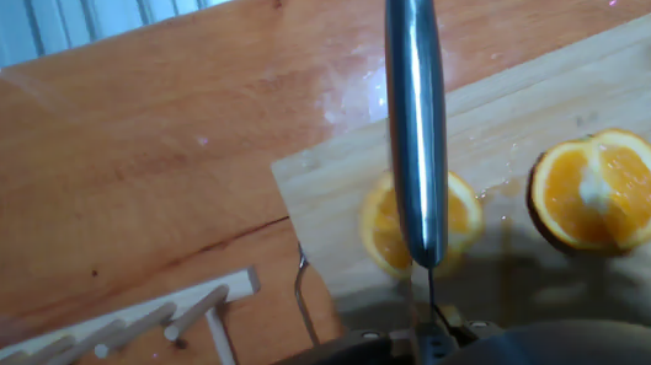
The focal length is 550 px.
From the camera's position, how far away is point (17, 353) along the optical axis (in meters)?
0.446

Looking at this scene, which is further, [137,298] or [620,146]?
[137,298]

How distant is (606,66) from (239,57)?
0.851 feet

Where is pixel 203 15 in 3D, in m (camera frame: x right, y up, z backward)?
(-0.092, 0.126, -0.425)

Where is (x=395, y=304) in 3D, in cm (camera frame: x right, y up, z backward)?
(5.0, -8.7, -39.6)

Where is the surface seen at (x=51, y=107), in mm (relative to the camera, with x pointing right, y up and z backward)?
(-213, 58, -441)

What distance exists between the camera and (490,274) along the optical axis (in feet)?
1.272

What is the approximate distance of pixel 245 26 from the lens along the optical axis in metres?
0.421

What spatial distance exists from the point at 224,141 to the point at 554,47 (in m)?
0.250

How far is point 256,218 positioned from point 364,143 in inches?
4.01

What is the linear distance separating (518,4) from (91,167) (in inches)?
13.46

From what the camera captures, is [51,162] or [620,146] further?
[51,162]

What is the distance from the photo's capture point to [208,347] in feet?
1.410

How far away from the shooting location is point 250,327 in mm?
426

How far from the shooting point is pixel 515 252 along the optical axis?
1.264 ft

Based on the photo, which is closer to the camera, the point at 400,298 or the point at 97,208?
the point at 400,298

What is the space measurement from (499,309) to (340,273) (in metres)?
0.114

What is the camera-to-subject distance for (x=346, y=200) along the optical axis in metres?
0.398

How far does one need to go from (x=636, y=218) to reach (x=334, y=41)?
9.45 inches

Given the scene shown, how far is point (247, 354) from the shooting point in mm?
427

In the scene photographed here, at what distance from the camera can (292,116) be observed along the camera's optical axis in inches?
16.49
